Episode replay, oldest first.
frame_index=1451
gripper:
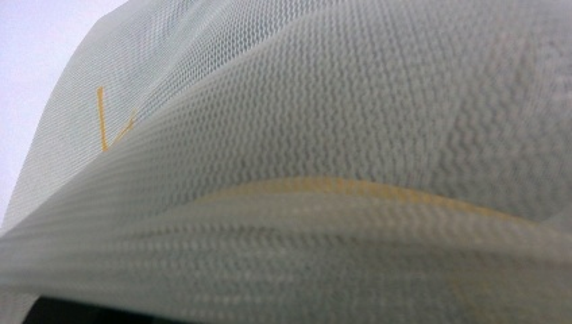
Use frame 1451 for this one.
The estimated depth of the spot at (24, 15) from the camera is 23.0 centimetres.
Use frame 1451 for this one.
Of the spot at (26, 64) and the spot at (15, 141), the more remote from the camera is the spot at (26, 64).
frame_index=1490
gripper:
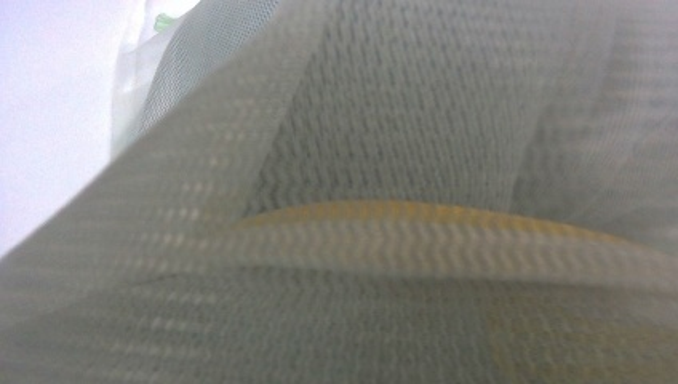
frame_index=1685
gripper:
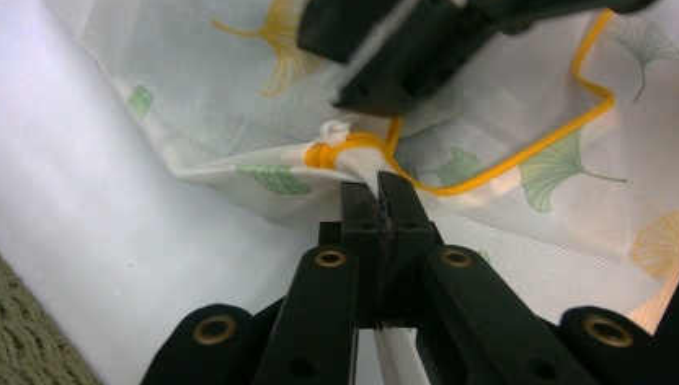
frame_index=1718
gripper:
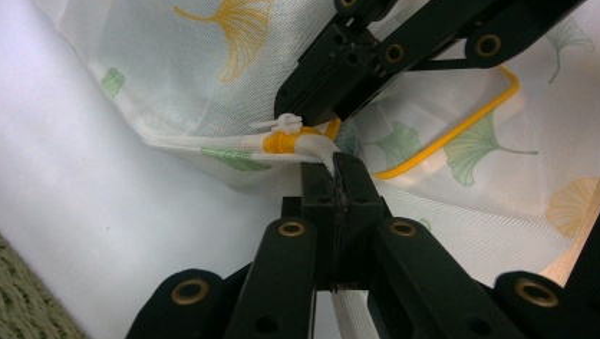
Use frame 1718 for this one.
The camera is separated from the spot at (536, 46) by 22.7 centimetres.
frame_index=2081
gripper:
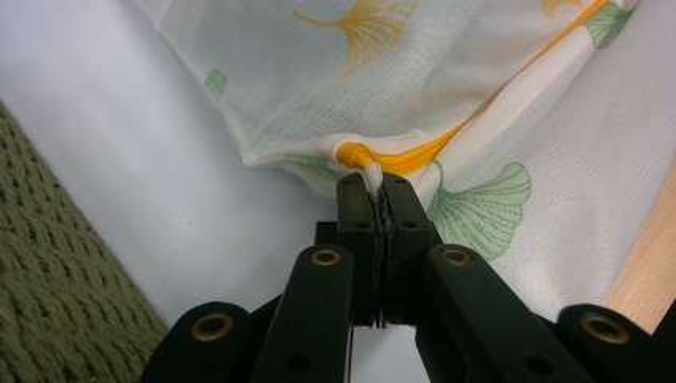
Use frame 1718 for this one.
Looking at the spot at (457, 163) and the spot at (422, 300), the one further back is the spot at (457, 163).
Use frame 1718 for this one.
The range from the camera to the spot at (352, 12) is 8.8 centimetres.
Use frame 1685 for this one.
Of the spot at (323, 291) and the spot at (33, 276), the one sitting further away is the spot at (33, 276).
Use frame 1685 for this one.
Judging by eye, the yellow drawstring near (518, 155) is 20.5 centimetres from the camera.
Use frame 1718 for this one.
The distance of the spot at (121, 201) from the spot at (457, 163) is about 21.9 centimetres.
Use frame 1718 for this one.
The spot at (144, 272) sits 18.4 centimetres from the camera.
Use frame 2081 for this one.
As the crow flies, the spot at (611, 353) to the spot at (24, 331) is 16.4 centimetres.
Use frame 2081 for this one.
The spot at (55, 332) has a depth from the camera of 12.6 centimetres.
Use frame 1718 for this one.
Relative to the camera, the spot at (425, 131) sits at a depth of 20.6 centimetres.
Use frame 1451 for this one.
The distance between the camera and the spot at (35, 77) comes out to 19.7 centimetres.
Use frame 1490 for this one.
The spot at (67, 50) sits 21.3 centimetres from the camera.
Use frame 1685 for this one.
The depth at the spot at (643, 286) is 18.5 centimetres.
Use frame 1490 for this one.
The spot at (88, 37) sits 22.0 centimetres from the camera.
